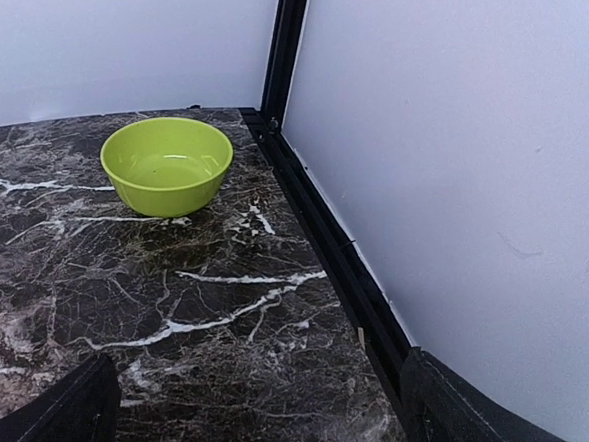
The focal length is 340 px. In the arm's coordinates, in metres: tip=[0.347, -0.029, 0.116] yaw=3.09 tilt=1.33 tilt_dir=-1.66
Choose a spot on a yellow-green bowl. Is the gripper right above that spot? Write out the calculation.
Yellow-green bowl: pixel (165, 164)
Where the gripper would land: (231, 441)
Offset right in the image: about -0.079 m
Offset up in the image: about 0.232 m
Image right, in the arm's axes = (cos(yaw), sin(yaw)) = (cos(3.09), sin(3.09)) = (-0.999, 0.052)
Image up, in the arm's axes = (-sin(yaw), cos(yaw)) = (-0.052, -0.999)
Move = offset right * image right + offset up * image up = -0.079 * (-0.999, 0.052) + 0.232 * (-0.052, -0.999) = (0.067, -0.236) m
Goal = tip + move = (0.347, -0.029) + (0.067, -0.236) = (0.414, -0.265) m
Length of the move = sqrt(0.067^2 + (-0.236)^2) = 0.245 m
Lined up (within 0.02 m)? 0.245 >= 0.02, so no
